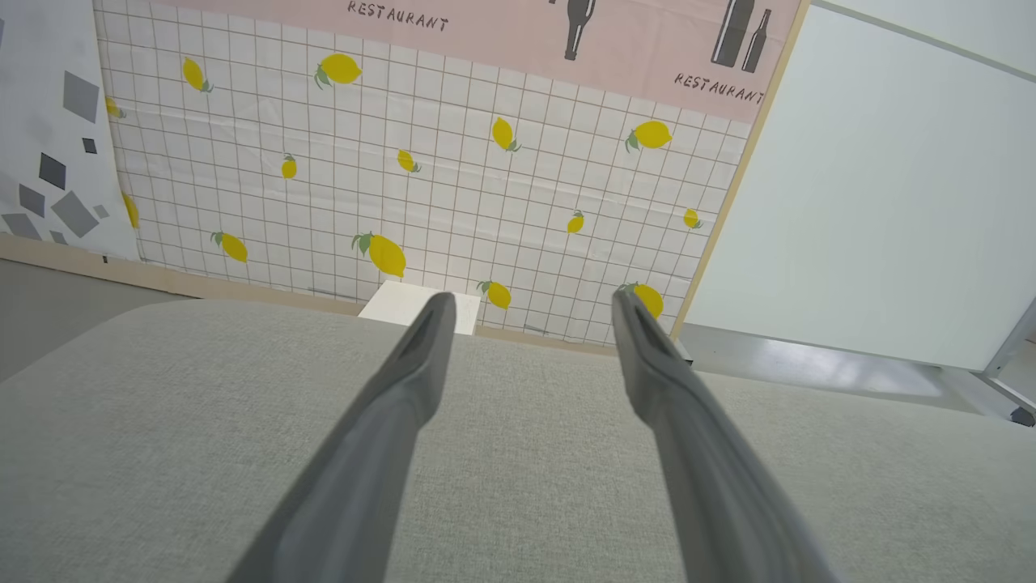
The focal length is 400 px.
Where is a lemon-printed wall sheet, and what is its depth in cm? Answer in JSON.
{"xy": [343, 163], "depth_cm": 77.8}
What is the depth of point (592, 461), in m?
0.263
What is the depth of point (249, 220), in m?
0.835
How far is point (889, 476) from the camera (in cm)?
29.9
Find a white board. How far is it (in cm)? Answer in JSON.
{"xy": [872, 261], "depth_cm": 104.1}
